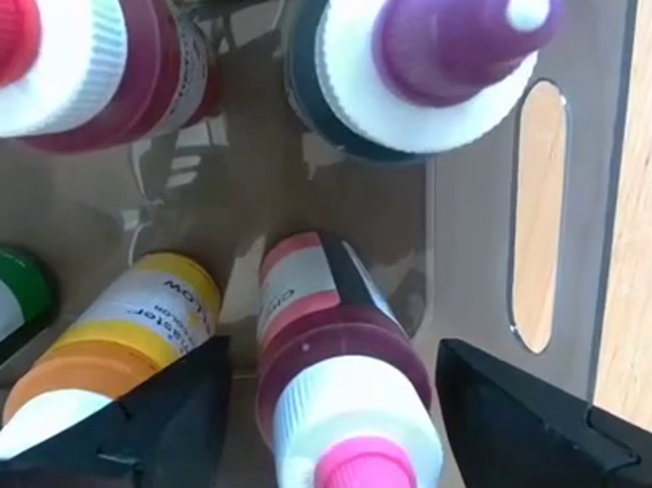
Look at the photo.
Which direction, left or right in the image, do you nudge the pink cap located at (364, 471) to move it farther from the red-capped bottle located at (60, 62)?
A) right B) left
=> A
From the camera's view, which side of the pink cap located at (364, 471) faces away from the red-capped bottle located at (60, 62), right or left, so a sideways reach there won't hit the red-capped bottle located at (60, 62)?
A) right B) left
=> A
